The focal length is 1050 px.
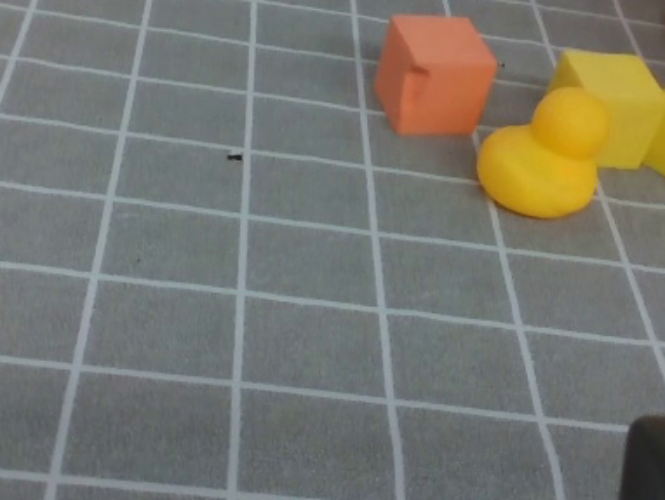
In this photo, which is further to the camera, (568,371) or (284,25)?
(284,25)

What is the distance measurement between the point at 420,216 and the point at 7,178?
0.520 feet

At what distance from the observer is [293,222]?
0.399 metres

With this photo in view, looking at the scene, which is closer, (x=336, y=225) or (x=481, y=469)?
(x=481, y=469)

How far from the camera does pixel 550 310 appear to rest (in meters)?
0.392

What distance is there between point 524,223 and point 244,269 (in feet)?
0.402

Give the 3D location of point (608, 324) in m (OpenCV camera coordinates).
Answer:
(0.101, 0.027, 0.392)

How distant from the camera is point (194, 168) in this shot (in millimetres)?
410

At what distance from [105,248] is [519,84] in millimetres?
233

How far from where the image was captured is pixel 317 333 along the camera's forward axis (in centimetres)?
35.9

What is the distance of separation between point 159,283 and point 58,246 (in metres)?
0.038

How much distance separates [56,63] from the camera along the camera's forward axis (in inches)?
17.43

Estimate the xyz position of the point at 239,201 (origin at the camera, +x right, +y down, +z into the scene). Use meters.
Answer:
(-0.036, -0.019, 0.401)

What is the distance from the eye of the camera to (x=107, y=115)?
0.424 m

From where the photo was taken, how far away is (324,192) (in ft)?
1.364

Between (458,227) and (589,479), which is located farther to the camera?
(458,227)

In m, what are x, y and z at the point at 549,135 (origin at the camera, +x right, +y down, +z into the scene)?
(0.087, -0.046, 0.424)

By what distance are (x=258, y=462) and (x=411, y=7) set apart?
0.300 meters

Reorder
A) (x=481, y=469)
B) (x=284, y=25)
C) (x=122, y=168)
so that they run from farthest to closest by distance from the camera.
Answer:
1. (x=284, y=25)
2. (x=122, y=168)
3. (x=481, y=469)

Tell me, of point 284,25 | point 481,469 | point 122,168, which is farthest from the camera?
point 284,25

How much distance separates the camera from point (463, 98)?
0.448 meters

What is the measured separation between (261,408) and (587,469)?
0.105 meters

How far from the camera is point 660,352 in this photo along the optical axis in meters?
0.388
